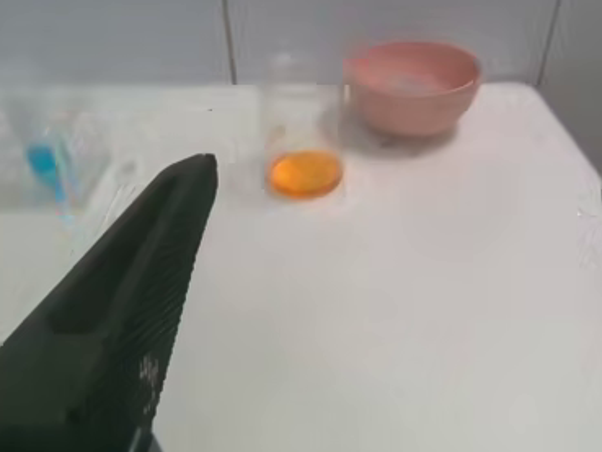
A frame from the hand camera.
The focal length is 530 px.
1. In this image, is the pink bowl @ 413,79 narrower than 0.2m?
Yep
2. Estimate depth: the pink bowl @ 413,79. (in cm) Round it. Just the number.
61
